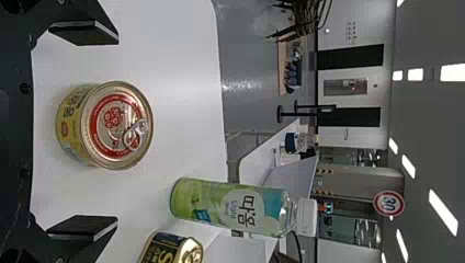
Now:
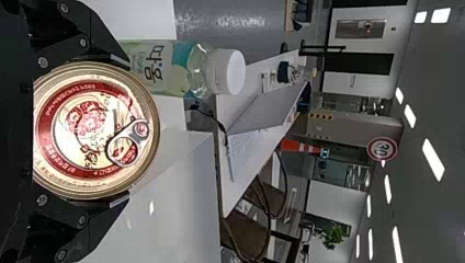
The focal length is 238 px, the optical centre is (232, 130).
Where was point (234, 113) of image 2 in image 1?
hidden
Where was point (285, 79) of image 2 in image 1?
[292, 149]
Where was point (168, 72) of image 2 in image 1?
[261, 221]
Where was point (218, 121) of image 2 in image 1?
hidden
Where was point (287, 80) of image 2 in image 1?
[294, 150]
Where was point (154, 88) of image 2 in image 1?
[244, 229]
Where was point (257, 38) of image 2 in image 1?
[255, 104]
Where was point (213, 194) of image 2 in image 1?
out of view
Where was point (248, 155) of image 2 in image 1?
hidden
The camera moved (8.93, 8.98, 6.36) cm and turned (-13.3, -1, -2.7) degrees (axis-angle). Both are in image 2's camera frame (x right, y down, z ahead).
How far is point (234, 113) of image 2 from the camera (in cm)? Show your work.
Match in image 1: hidden, so can't triangulate
Depth by eye ≈ 91.7 cm
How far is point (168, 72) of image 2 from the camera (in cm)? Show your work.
Match in image 1: (261, 221)
Lens distortion: small
With the camera's turn undone = (261, 221) rotated by (13.3, 1, 2.7) degrees = (261, 163)
Parallax in x = 261 − 168 = 93 px
Pixels from centre = 261 − 232 = 29 px
Depth = (focal length × move right − pixels from centre × move ahead) / parallax = (238 × 8.93 − 29 × 6.36) / 93 = (2125.34 − 184.44) / 93 = 1940.9 / 93 = 20.9 cm
